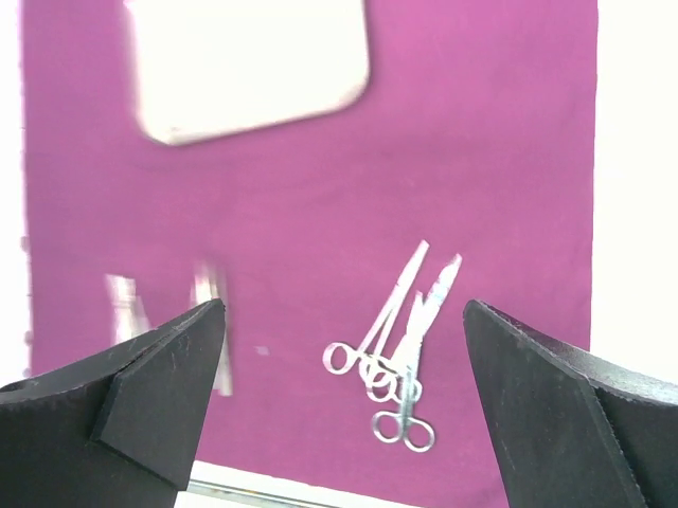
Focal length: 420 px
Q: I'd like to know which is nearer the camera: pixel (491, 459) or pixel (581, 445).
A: Pixel (581, 445), by the look of it.
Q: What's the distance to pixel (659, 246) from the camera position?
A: Close to 11.6 inches.
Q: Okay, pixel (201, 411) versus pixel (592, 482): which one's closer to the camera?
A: That's pixel (592, 482).
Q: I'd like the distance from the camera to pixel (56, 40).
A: That's 19.0 inches.
